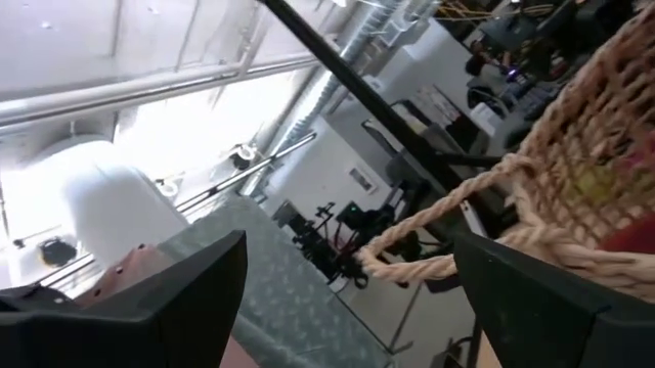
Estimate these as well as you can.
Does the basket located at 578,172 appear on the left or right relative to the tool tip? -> The answer is right.
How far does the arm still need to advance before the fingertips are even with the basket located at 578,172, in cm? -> 23.7 cm more.
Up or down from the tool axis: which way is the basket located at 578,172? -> The gripper should go down.
